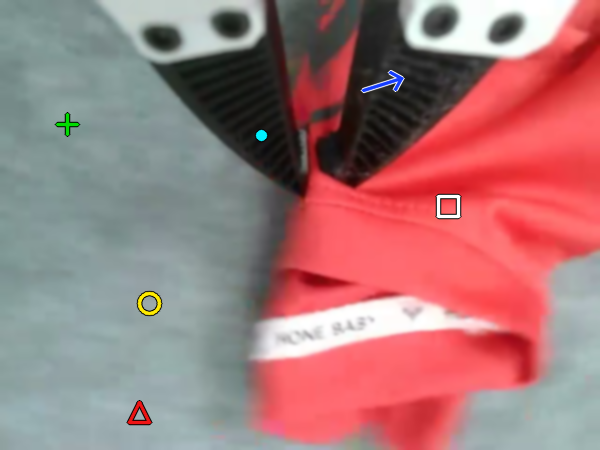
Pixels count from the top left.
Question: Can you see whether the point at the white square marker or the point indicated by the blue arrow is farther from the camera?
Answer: The point at the white square marker

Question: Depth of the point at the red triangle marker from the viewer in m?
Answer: 0.142 m

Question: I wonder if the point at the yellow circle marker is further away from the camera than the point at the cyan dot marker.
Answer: Yes

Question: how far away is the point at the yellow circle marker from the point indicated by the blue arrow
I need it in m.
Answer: 0.112 m

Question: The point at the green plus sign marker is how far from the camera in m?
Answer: 0.161 m

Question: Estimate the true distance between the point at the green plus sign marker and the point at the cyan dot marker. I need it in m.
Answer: 0.098 m

